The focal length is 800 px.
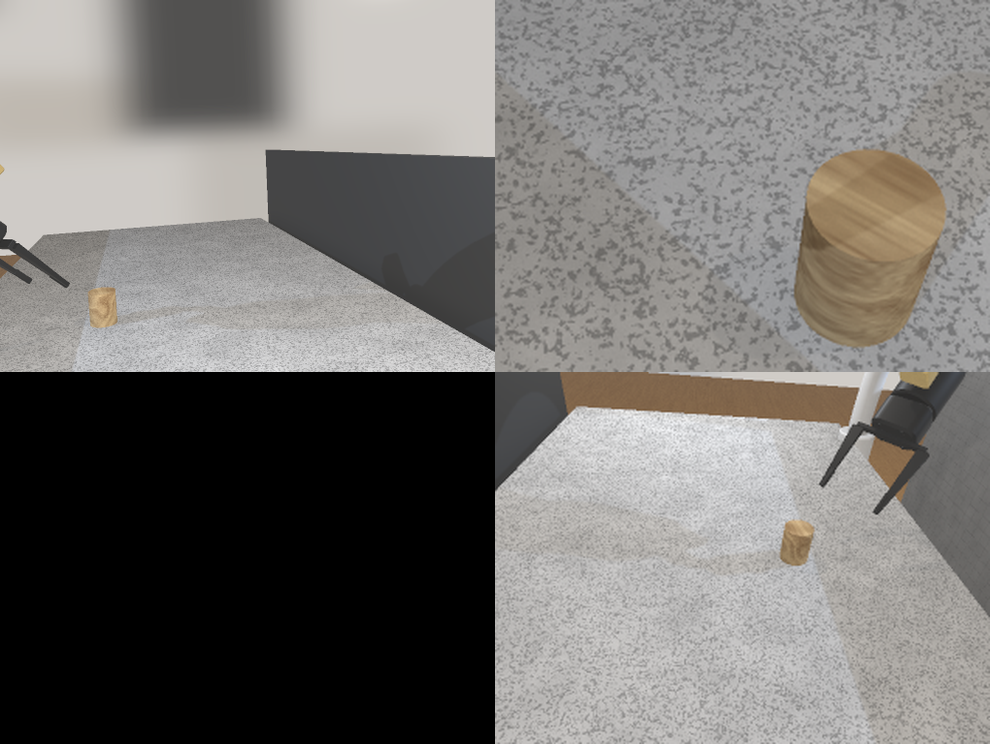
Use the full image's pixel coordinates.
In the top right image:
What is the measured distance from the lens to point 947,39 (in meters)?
0.353

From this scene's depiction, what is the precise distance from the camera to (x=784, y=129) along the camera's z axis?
0.317 m

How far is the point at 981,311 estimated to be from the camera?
0.875ft

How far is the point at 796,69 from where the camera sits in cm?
33.8

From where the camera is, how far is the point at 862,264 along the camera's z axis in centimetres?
22.0

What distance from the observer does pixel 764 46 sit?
34.7 cm

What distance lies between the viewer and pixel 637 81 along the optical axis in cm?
33.2
